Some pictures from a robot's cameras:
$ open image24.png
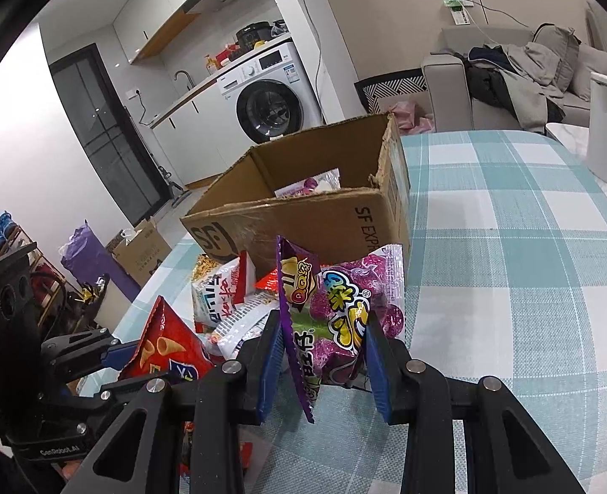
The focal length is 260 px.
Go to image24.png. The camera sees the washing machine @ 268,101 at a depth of 1593 millimetres.
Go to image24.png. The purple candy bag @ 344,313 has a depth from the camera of 116 millimetres.
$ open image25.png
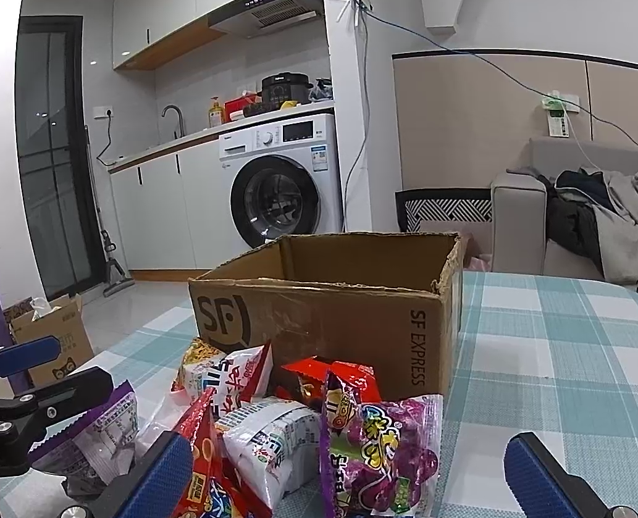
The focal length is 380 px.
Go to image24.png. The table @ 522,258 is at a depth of 173 millimetres.
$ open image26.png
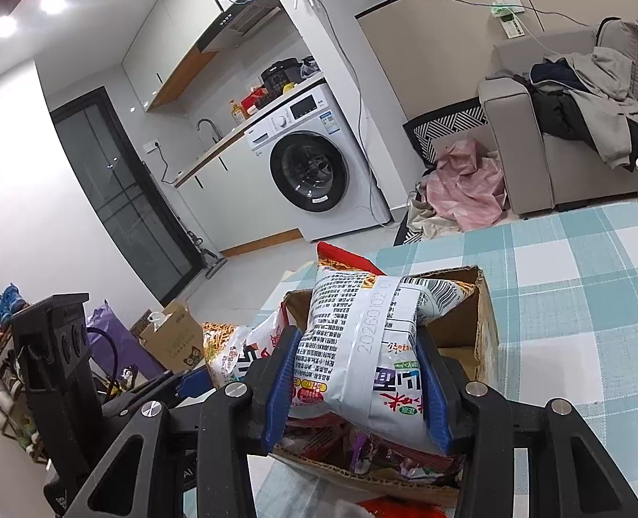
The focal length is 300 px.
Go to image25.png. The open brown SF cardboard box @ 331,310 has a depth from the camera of 243 millimetres.
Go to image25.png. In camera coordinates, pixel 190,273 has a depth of 2495 millimetres.
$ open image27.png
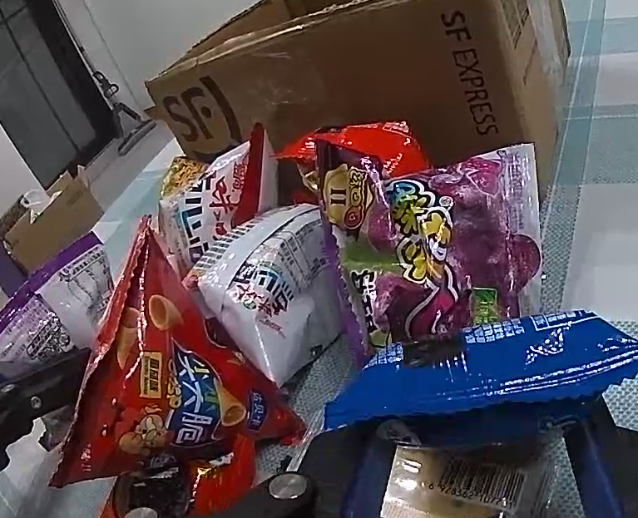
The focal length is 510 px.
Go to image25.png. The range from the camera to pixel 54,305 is 1371 millimetres.
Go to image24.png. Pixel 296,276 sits 123 millimetres from the camera.
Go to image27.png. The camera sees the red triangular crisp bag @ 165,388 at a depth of 153 millimetres.
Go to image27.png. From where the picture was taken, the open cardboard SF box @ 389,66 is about 188 millimetres away.
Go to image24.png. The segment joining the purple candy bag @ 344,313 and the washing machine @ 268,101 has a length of 1824 millimetres.
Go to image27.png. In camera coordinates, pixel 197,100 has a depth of 258 millimetres.
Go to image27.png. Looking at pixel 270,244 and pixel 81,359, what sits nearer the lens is pixel 270,244.
